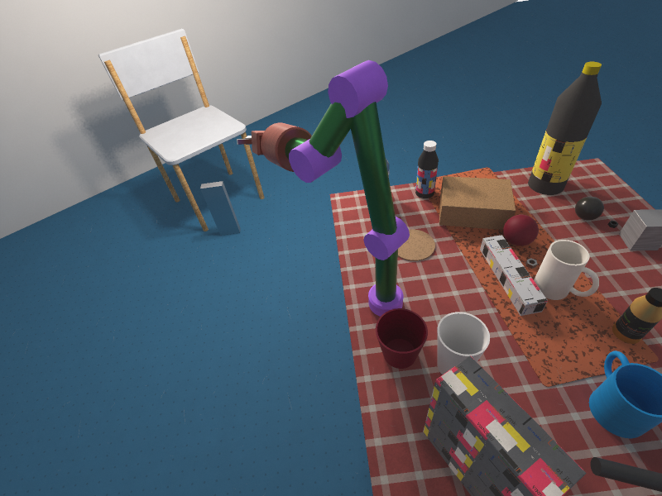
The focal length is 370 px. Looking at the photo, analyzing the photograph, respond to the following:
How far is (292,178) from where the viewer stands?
231.9cm

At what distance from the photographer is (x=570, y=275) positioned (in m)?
0.687

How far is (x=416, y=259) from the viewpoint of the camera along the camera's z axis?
85.1 centimetres

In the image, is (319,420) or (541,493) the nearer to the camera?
(541,493)

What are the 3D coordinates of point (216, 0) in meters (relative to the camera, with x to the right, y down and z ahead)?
(-0.716, -1.549, 2.298)

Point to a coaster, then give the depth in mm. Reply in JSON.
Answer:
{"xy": [417, 246], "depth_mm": 878}

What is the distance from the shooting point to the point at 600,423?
57.9 centimetres

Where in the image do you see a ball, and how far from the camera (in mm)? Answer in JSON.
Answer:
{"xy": [589, 208], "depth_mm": 852}

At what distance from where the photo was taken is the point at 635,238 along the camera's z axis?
0.795 m

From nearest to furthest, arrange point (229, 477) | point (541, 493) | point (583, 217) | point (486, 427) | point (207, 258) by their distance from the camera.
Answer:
point (541, 493) → point (486, 427) → point (583, 217) → point (229, 477) → point (207, 258)

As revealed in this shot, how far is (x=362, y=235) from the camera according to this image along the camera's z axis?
3.048 ft

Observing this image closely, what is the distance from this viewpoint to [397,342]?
0.709 meters

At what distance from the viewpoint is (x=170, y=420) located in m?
1.334

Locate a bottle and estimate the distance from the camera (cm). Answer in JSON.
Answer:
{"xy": [427, 170], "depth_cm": 93.8}

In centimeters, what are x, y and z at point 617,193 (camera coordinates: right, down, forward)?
(73.5, -13.9, 94.3)

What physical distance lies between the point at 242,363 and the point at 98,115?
1.781 meters

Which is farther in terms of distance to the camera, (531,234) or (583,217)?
(583,217)

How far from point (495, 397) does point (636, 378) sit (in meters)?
0.312

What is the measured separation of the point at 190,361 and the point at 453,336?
118.9cm

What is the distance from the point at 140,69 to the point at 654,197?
265.4 centimetres

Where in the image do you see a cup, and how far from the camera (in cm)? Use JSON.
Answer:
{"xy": [460, 340], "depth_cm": 65.6}
